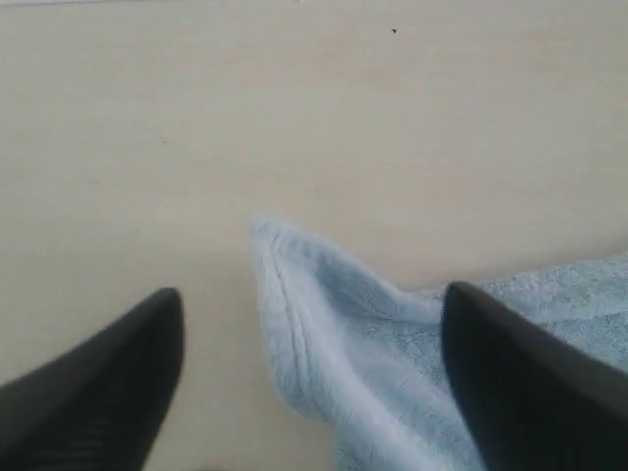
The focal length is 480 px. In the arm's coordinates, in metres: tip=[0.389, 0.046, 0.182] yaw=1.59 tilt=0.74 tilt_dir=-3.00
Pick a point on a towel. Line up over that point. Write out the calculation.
Towel: pixel (354, 340)
Spot straight below the gripper: (350, 378)
Offset right in the picture ≈ 0.003 m
Offset up in the picture ≈ 0.022 m
Picture right, in the arm's axes = (cos(yaw), sin(yaw)) = (cos(1.59), sin(1.59)) = (-0.019, 1.000)
Picture up, in the arm's axes = (-sin(yaw), cos(yaw)) = (-1.000, -0.019)
Move = offset right × picture right + offset up × picture up = 0.003 × (-0.019, 1.000) + 0.022 × (-1.000, -0.019) = (-0.022, 0.003) m
New position = tip + move = (0.389, 0.046) + (-0.022, 0.003) = (0.367, 0.049) m
Length of the move = √((-0.022)² + 0.003²) = 0.022 m
Lined up already (within 0.02 m)? 0.022 ≥ 0.02, so no
